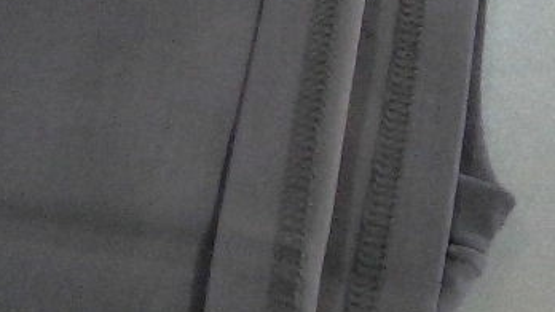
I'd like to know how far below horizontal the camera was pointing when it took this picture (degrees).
71
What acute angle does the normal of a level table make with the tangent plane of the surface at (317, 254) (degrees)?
87
